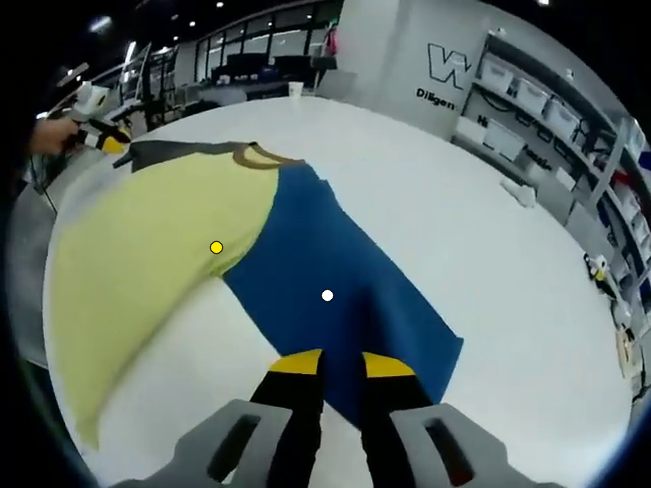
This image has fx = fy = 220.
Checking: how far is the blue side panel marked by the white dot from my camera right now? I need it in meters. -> 0.169
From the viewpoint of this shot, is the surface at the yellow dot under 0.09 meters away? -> no
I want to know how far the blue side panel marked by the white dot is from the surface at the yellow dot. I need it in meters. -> 0.111
